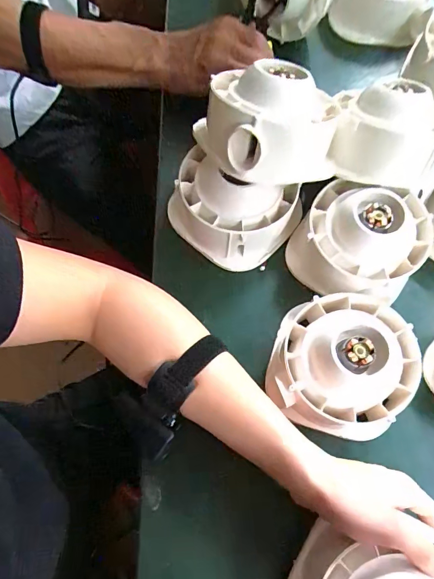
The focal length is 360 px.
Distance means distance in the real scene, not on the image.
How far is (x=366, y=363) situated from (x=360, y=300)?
0.079 meters

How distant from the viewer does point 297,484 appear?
0.259m

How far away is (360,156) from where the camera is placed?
431mm

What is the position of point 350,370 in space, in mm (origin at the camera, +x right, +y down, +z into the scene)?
(122, 80, 319)

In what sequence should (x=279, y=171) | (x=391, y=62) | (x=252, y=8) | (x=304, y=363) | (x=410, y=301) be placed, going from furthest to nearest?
(x=391, y=62) > (x=252, y=8) > (x=410, y=301) > (x=279, y=171) > (x=304, y=363)

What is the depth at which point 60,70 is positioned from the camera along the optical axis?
1.659ft

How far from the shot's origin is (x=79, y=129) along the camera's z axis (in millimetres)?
747

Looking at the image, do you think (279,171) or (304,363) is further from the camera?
(279,171)

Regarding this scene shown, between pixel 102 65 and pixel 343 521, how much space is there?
1.806ft

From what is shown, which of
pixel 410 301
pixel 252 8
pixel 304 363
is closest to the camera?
pixel 304 363

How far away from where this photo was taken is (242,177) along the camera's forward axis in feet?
1.257

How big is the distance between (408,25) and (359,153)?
29.9cm

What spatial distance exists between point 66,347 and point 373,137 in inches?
18.64

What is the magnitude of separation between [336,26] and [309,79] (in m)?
0.272

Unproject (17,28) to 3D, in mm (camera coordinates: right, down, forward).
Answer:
(-214, -260, 460)

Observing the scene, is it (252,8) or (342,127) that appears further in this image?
(252,8)

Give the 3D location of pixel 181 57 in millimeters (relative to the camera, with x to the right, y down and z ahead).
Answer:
(-44, -257, 508)

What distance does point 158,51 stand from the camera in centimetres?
51.0

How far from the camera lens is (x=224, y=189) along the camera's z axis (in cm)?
39.9

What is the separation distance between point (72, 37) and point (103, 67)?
40 mm

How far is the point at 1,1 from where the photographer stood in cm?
46.2

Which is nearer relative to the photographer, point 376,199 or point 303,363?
point 303,363

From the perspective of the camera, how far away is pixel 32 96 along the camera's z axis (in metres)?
0.707
